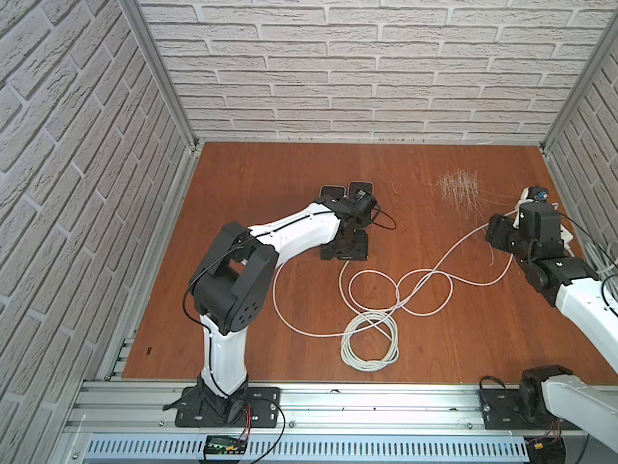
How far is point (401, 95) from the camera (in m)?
1.13
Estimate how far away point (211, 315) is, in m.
0.52
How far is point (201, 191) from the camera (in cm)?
110.9
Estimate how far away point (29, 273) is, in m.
0.64
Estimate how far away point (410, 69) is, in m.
1.06
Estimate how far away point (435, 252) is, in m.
0.98
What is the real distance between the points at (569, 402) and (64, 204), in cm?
94.8
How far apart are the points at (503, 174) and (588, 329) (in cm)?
68.6
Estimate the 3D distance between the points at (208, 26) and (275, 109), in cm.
30.2
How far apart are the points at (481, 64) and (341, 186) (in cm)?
52.4
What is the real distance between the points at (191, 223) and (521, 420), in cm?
90.6
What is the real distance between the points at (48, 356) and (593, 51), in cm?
141.2
